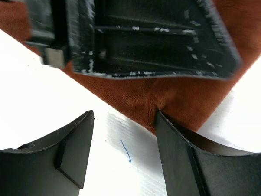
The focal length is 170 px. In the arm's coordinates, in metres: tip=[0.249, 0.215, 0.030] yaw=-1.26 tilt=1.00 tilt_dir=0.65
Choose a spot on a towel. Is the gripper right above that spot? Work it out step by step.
Towel: pixel (178, 96)
Where the gripper would land: (127, 114)
Gap right in the image ≈ 0.046 m
Gap up in the image ≈ 0.017 m
Image right, in the arm's axes = (cos(yaw), sin(yaw)) = (cos(-1.26), sin(-1.26)) = (0.306, -0.952)
Image up, in the arm's axes = (-sin(yaw), cos(yaw)) = (0.952, 0.306)
Move = gap right * image right + gap up * image up = 0.046 * (0.306, -0.952) + 0.017 * (0.952, 0.306) = (0.030, -0.039) m
Goal = tip + move = (0.249, 0.215) + (0.030, -0.039) = (0.279, 0.176) m
Length of the move = sqrt(0.030^2 + (-0.039)^2) = 0.049 m
Lined up (within 0.02 m)? 0.049 >= 0.02, so no
